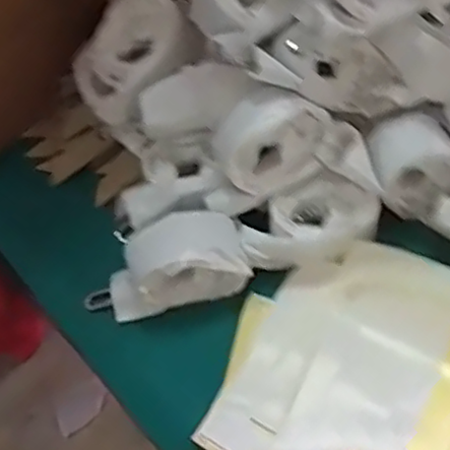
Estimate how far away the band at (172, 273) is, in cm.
56.3
